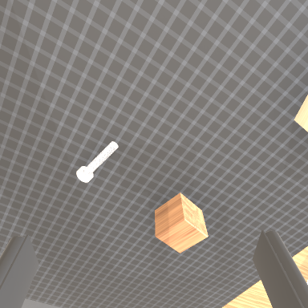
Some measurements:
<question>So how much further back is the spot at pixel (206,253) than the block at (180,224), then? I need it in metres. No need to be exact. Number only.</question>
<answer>0.06</answer>
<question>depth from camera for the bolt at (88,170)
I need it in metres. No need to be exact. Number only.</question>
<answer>0.17</answer>
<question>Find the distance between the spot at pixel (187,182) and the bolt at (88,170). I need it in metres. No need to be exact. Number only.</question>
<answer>0.07</answer>
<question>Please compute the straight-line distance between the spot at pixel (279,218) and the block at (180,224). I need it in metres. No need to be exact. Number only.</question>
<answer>0.10</answer>
